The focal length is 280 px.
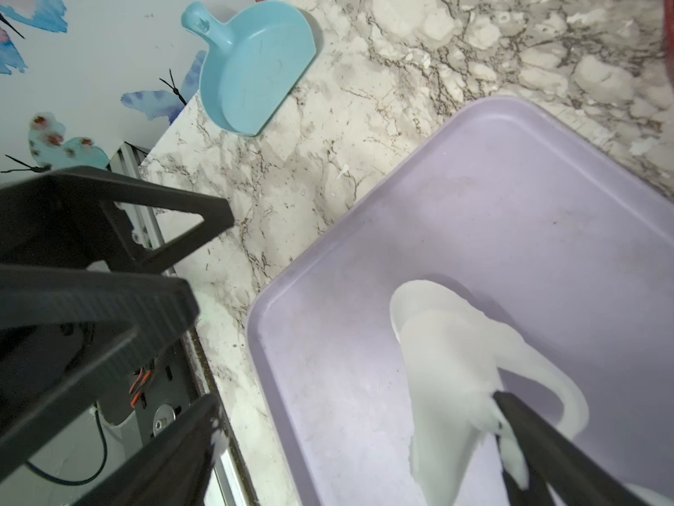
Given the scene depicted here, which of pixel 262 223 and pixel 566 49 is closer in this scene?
pixel 566 49

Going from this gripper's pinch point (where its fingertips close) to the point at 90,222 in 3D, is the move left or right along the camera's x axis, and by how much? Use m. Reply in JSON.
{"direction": "left", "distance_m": 0.119}

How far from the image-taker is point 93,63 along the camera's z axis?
381 mm

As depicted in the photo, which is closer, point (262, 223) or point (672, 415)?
point (672, 415)

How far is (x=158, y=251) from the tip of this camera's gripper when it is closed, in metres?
0.119

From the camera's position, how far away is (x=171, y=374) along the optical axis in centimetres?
28.1

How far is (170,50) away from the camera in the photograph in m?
0.415

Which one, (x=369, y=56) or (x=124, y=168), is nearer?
(x=369, y=56)

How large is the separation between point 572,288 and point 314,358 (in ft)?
0.576

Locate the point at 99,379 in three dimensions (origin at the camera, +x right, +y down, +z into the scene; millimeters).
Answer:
(-59, 29, 74)

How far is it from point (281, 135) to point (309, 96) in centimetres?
4.7

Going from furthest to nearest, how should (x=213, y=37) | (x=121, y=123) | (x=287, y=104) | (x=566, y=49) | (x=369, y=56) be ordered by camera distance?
(x=121, y=123)
(x=213, y=37)
(x=287, y=104)
(x=369, y=56)
(x=566, y=49)

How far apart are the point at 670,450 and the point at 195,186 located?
427 millimetres

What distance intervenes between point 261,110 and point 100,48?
245mm

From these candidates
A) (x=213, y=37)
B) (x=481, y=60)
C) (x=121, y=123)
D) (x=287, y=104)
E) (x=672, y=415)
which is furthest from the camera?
(x=121, y=123)

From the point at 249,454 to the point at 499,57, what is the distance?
0.354 m

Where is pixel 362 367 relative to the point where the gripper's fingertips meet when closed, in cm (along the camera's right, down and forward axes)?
(1.4, 2.7, 10.8)

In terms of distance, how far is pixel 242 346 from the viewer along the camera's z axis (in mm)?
262

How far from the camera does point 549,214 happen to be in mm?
170

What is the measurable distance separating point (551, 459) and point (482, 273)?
12.6 cm

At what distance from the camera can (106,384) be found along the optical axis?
0.075 meters

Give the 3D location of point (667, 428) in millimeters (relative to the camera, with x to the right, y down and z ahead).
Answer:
(158, 78, 127)

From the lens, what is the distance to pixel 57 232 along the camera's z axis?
128 mm

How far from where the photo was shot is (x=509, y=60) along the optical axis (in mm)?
207

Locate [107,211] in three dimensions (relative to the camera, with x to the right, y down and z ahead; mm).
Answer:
(-106, -18, 136)

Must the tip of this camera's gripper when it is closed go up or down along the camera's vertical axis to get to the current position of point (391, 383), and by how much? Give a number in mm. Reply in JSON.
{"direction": "down", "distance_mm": 32}

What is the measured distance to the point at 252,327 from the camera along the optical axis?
248mm
